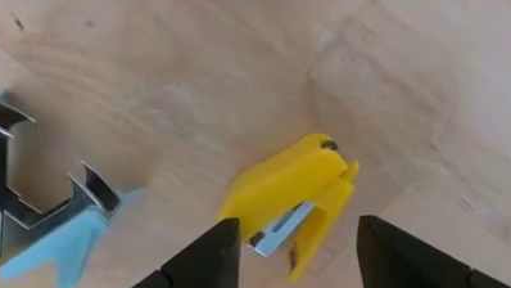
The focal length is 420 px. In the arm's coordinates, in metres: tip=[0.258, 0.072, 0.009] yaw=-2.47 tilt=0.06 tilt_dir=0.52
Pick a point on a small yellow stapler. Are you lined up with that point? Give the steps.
Small yellow stapler: pixel (290, 206)
Going straight down, the gripper lands at: (296, 217)
Error right in the picture ≈ -0.002 m
Error up in the picture ≈ 0.005 m
Picture right, in the arm's axes = (cos(yaw), sin(yaw)) = (cos(-2.47), sin(-2.47)) = (-0.783, -0.622)
Picture up, in the arm's axes = (-sin(yaw), cos(yaw)) = (0.622, -0.783)
Move = error right × picture right + error up × picture up = -0.002 × (-0.783, -0.622) + 0.005 × (0.622, -0.783) = (0.005, -0.003) m
Target = tip + move = (0.258, 0.072) + (0.005, -0.003) = (0.263, 0.069) m
Distance to move = √(0.005² + (-0.003)²) = 0.006 m
Lined up (within 0.02 m)? 0.006 < 0.02, so yes
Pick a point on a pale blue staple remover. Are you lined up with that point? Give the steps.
Pale blue staple remover: pixel (5, 190)
Going straight down, the gripper lands at: (296, 217)
Error right in the picture ≈ -0.081 m
Error up in the picture ≈ 0.008 m
Picture right, in the arm's axes = (cos(yaw), sin(yaw)) = (cos(-2.47), sin(-2.47)) = (-0.783, -0.622)
Picture up, in the arm's axes = (-sin(yaw), cos(yaw)) = (0.622, -0.783)
Move = error right × picture right + error up × picture up = -0.081 × (-0.783, -0.622) + 0.008 × (0.622, -0.783) = (0.068, 0.044) m
Target = tip + move = (0.258, 0.072) + (0.068, 0.044) = (0.326, 0.116) m
Distance to move = √(0.068² + 0.044²) = 0.081 m
Lined up (within 0.02 m)? 0.081 ≥ 0.02, so no
